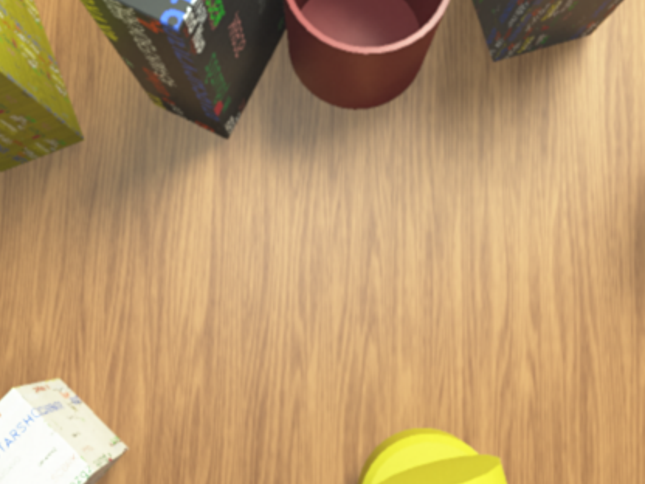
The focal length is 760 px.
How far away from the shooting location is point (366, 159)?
489mm

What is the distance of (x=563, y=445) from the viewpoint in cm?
47.2

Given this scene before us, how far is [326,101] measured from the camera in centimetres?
49.0

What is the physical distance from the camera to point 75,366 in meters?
0.473

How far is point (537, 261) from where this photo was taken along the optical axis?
48.3 centimetres

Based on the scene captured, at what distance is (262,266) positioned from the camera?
48.1cm

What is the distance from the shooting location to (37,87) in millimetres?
415
